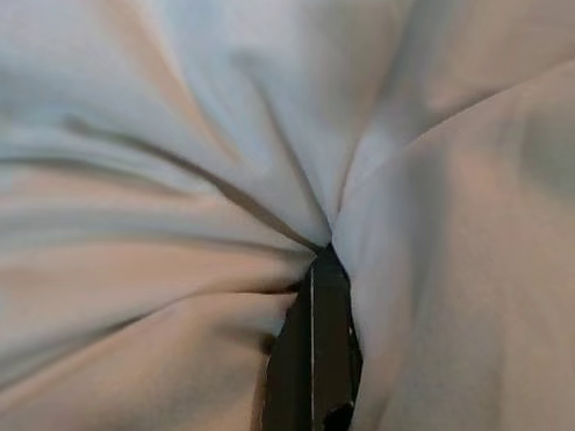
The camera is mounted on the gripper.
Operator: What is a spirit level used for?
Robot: It is used to check whether a surface is perfectly horizontal or vertical.
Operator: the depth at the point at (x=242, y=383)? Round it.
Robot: Approximately 8 cm
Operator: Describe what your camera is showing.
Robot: Dark gripper jaws reach up from the bottom of the view to a pale, soft fabric, with folds spreading out from their tip.
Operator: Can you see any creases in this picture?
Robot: Yes, several creases are visible.
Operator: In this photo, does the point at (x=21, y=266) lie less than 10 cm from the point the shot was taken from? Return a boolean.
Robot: True
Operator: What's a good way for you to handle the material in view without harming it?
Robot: Hold it gently and move it slowly so that it doesn't snag or tear.
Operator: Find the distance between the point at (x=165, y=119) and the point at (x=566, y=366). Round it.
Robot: Approximately 7 cm
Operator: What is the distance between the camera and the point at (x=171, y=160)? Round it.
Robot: Approximately 9 cm
